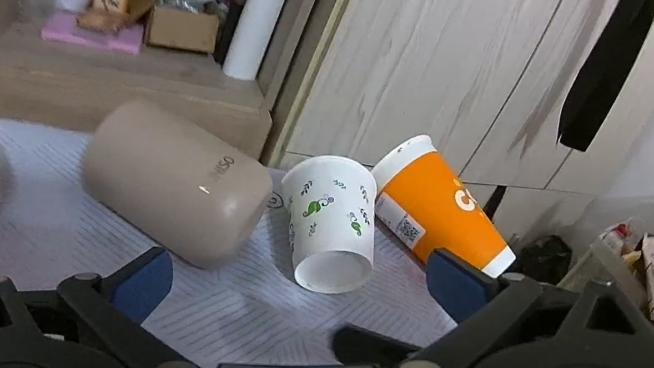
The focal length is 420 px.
If the camera's view of one object were obstructed by the other after lining them up, which would be getting obstructed, the orange cup at [424, 201] or the beige bottle at [180, 184]? the orange cup
If the frame were rotated by two half-turns, where would the orange cup at [424, 201] sit relative to the beige bottle at [180, 184], right or left? right
Drag the beige bottle at [180, 184] horizontally toward the nearest side edge of the frame. Which of its sides is at the front, right or left? left
If the beige bottle at [180, 184] were moved to exactly where the orange cup at [424, 201] is, would it look smaller in the photo? yes
